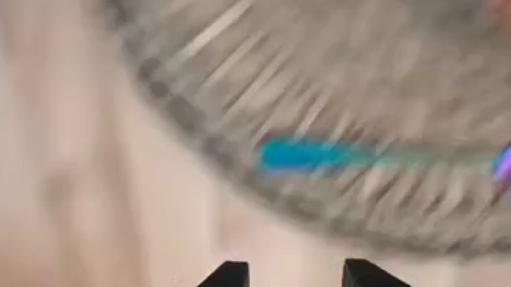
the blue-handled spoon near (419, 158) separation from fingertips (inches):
5.5
